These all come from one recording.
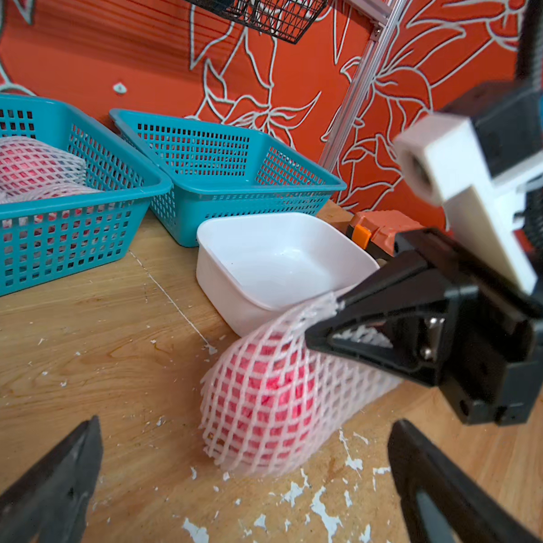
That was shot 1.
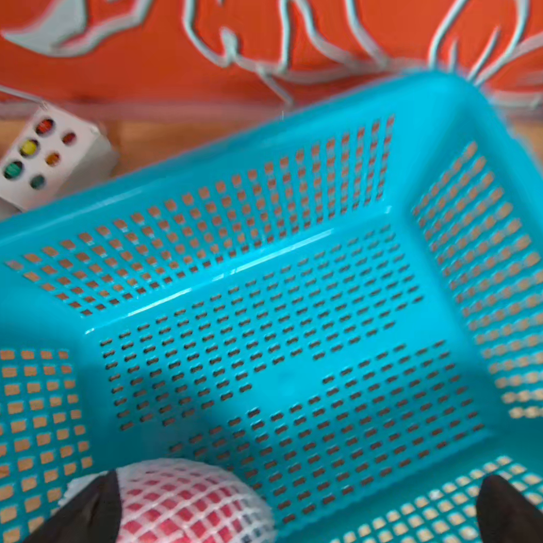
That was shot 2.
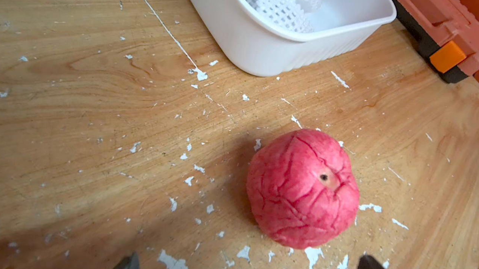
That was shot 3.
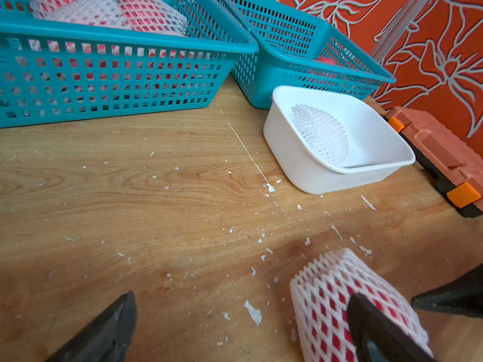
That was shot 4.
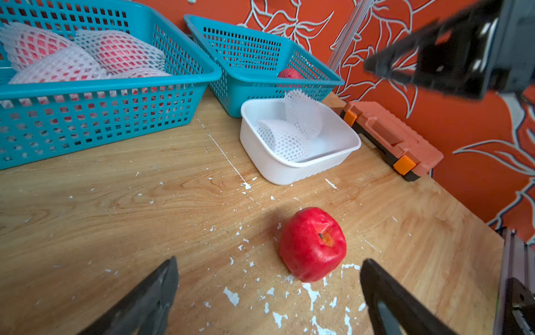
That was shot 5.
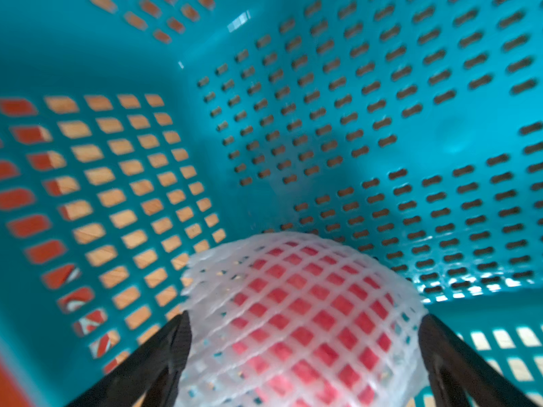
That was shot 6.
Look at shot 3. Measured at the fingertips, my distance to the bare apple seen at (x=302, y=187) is 5.4 cm.
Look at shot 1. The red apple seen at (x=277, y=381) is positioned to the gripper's right.
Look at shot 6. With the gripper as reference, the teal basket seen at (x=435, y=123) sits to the right.
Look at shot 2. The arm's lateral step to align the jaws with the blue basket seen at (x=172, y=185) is 7.4 cm left.
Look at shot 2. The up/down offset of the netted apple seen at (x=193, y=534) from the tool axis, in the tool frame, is 10.0 cm down.
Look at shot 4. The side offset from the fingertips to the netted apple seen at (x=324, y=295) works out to 6.6 cm right.
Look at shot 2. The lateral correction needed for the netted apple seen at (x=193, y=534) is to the left.
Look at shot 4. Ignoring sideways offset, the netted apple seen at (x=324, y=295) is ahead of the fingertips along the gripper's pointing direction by 5.5 cm.
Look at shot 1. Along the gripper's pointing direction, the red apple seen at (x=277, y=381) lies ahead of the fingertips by 6.3 cm.
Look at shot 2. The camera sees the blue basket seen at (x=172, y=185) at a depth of 20.6 cm.
